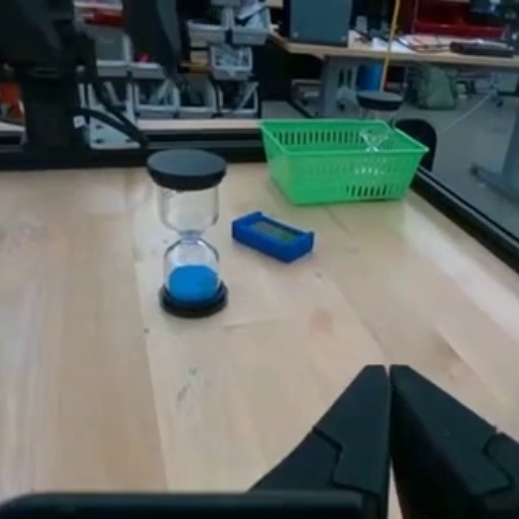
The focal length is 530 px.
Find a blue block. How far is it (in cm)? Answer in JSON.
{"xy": [272, 239], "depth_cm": 42.1}
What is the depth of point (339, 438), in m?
0.071
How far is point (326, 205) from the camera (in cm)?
53.0
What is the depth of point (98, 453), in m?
0.252
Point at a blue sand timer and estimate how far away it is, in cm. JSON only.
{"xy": [191, 233], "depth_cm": 33.1}
